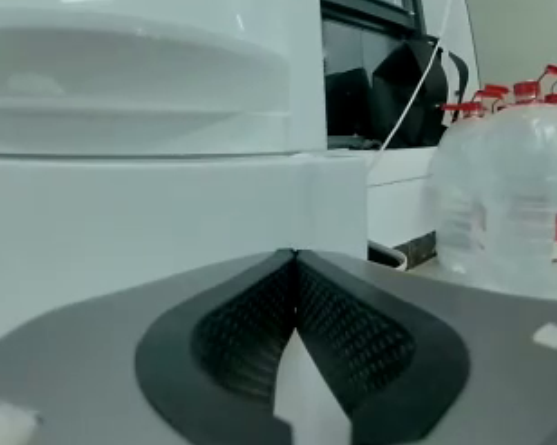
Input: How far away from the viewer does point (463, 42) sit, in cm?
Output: ~86.9 centimeters
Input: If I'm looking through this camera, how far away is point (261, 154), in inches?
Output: ~5.6 inches
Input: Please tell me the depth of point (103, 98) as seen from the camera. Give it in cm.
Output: ~9.8 centimeters
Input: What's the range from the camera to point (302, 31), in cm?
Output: ~13.6 centimeters
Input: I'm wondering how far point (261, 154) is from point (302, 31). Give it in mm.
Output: ~82 millimeters
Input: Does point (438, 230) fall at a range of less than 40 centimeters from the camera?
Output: No
